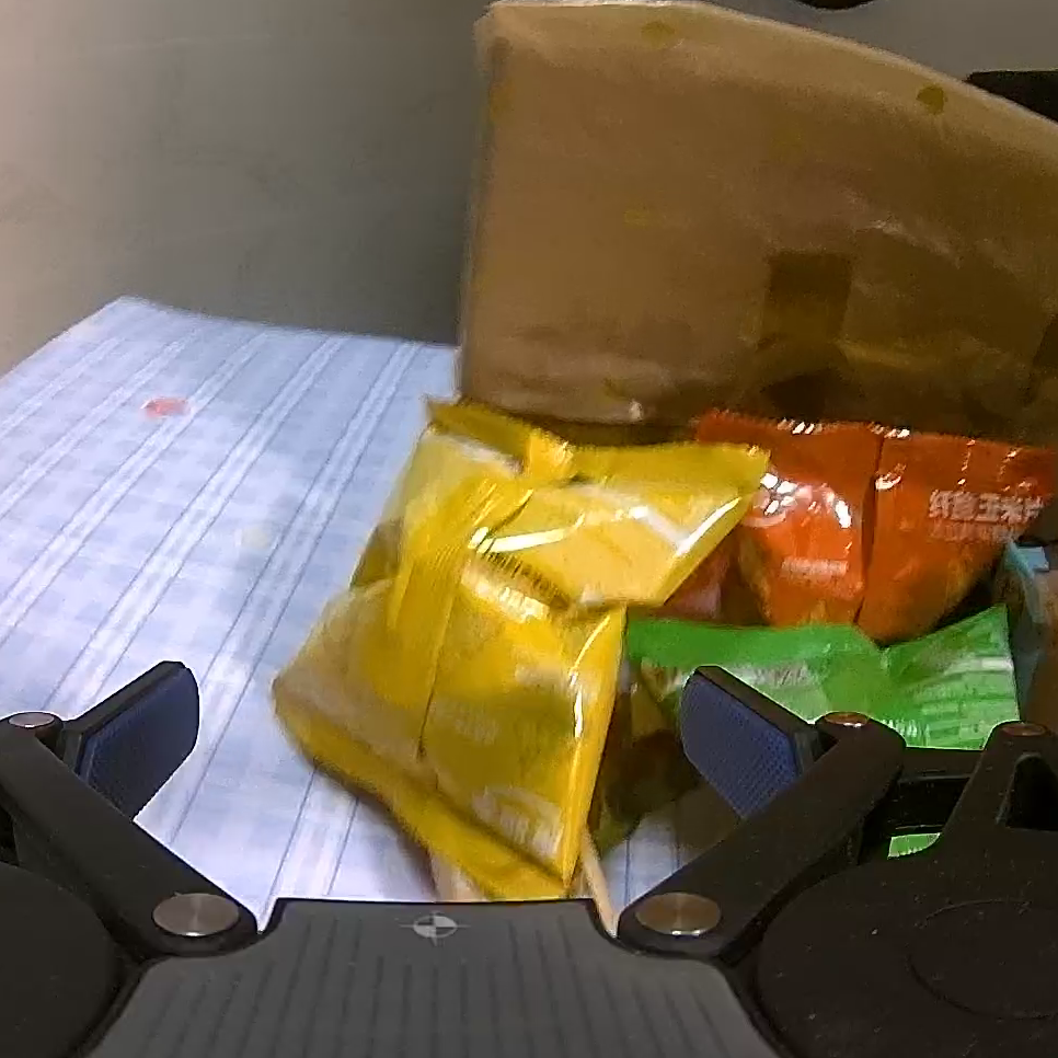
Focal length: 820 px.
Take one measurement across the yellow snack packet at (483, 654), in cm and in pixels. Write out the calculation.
Actual span ≈ 12.7 cm
Edges: (403, 825), (582, 445)
Span in the image = √((582 - 403)² + (825 - 445)²) = 420 px
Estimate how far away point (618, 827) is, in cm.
23.1
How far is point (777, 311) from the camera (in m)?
0.25
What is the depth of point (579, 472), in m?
0.24
